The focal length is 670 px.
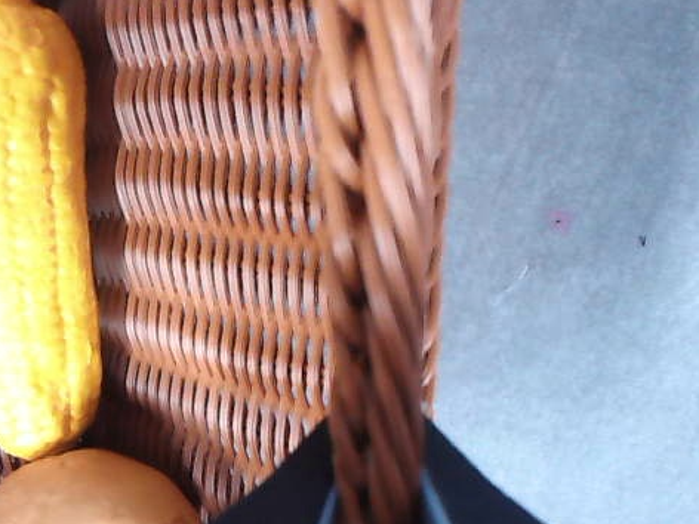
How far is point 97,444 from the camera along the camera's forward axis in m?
0.234

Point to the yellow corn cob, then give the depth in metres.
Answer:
(9, 210), 0.194 metres

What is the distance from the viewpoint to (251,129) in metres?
0.180

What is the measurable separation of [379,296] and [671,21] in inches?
10.17

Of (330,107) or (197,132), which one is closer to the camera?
(330,107)

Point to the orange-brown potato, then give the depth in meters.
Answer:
(48, 505), 0.187 meters

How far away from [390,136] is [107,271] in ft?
0.523

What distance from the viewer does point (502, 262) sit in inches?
12.21

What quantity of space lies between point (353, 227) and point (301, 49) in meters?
0.091

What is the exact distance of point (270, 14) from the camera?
173mm

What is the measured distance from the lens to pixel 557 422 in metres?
0.312

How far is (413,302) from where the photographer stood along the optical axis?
9.2 centimetres

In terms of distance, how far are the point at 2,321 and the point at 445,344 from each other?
19.2cm

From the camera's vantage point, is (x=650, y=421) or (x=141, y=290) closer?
(x=141, y=290)

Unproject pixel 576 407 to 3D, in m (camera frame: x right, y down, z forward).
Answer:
(0.108, 0.069, 0.310)

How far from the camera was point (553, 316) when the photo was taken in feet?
1.010

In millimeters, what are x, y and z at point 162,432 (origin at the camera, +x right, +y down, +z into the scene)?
(-59, 55, 214)

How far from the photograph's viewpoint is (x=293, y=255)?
0.176 m
